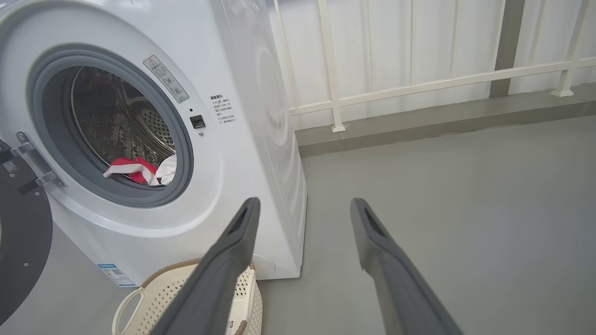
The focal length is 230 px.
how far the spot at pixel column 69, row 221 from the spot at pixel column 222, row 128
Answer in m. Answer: 0.511 m.
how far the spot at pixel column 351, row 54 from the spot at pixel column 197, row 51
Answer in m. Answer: 0.907 m.
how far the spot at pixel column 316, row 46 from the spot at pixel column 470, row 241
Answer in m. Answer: 0.964 m.
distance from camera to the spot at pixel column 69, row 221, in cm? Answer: 55.0 cm.
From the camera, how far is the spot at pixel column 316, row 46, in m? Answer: 1.059 m.
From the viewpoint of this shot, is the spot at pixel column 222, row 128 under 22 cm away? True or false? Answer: False.
